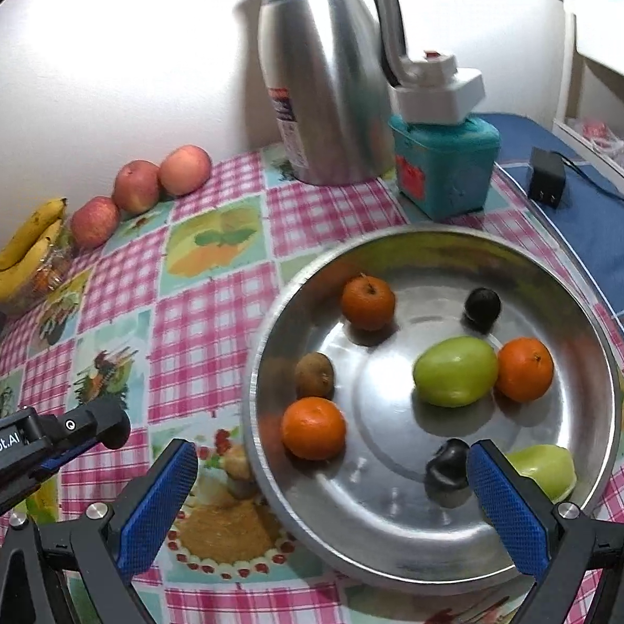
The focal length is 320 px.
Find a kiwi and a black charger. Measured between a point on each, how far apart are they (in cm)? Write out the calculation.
Kiwi: at (315, 371), depth ≈ 19.4 cm
Black charger: at (545, 166), depth ≈ 23.8 cm
Difference in the image plane ≈ 31.1 cm
Depth difference = 23.8 - 19.4 = 4.4 cm
Distance = sqrt(difference in the image plane^2 + depth difference^2) = sqrt(31.1^2 + 4.4^2) = 31.4 cm
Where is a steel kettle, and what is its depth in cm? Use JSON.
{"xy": [344, 111], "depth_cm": 24.5}
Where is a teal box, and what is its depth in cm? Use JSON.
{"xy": [443, 163], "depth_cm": 21.2}
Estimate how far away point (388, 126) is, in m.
0.276
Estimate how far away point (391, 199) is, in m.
0.293
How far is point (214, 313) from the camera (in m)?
0.260
